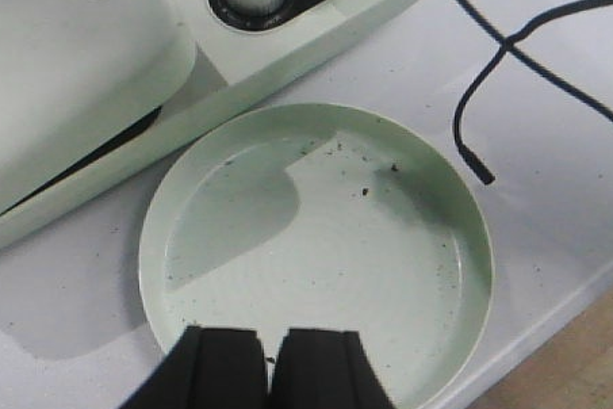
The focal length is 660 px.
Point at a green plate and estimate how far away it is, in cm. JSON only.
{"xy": [306, 216], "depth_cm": 37.0}
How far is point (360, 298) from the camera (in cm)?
35.2
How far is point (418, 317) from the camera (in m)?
0.349
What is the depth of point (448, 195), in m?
0.369
